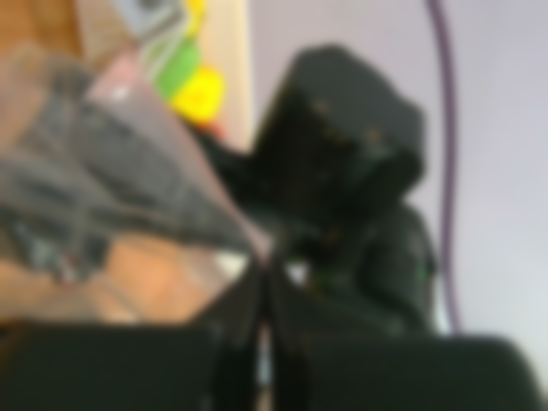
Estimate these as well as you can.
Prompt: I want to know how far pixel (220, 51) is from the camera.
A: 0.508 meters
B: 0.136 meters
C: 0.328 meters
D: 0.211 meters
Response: A

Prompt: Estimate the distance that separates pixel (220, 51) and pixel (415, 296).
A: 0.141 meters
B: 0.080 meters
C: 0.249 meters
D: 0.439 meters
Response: D

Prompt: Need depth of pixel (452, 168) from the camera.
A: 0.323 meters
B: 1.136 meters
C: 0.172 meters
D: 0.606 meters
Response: D

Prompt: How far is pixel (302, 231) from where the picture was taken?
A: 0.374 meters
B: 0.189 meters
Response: B

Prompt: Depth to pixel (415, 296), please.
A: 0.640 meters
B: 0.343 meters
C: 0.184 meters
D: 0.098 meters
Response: C

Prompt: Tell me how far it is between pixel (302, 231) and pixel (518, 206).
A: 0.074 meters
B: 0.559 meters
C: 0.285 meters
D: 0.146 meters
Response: B

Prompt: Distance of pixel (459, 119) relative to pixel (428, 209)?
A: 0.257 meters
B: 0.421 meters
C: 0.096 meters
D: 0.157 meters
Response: D

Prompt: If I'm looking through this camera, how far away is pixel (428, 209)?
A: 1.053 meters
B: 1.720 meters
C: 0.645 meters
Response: C

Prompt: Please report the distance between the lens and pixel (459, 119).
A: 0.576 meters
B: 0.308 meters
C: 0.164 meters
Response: A

